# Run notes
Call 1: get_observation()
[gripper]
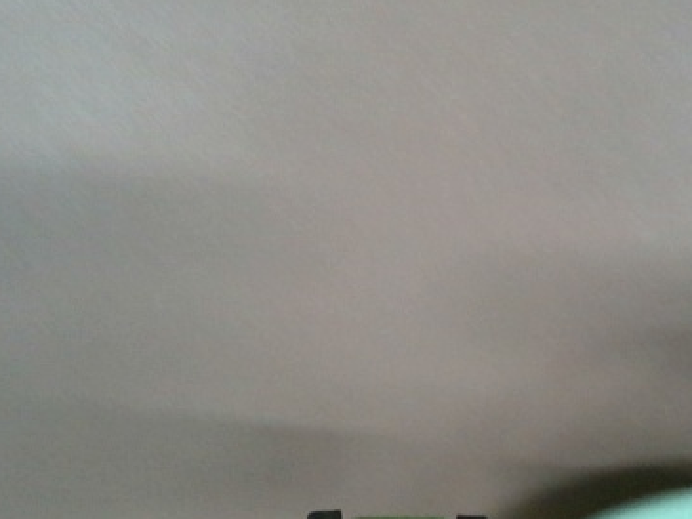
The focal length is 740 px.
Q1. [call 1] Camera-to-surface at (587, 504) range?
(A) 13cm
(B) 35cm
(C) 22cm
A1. C

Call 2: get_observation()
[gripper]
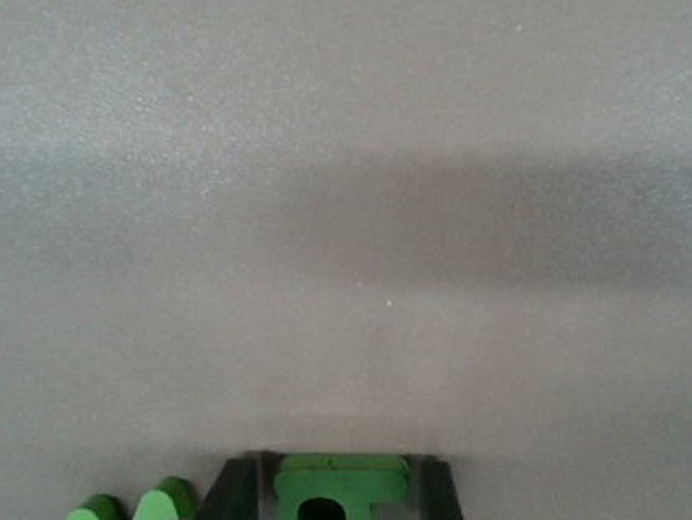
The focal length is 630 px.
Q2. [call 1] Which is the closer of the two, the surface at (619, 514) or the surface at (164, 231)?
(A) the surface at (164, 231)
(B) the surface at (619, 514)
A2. B

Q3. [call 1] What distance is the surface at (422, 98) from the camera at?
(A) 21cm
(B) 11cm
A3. A

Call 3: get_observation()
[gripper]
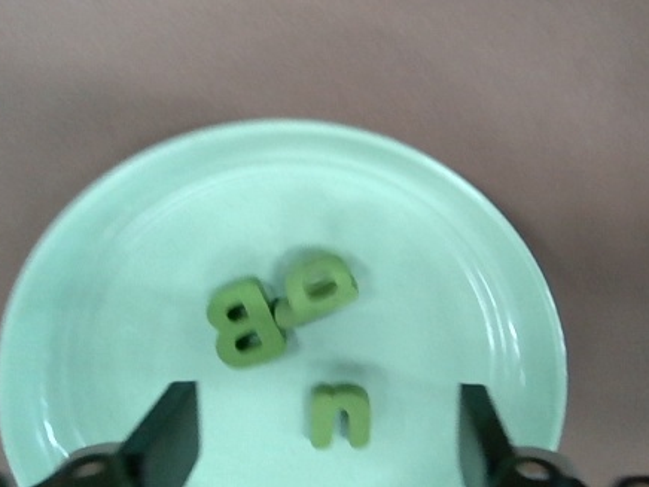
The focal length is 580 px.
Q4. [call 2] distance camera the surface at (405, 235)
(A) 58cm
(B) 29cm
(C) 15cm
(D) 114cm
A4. C

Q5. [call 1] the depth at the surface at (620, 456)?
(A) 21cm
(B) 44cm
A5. A

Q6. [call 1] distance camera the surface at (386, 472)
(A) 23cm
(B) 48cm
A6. A

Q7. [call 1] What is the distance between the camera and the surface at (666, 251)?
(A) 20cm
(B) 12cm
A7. A

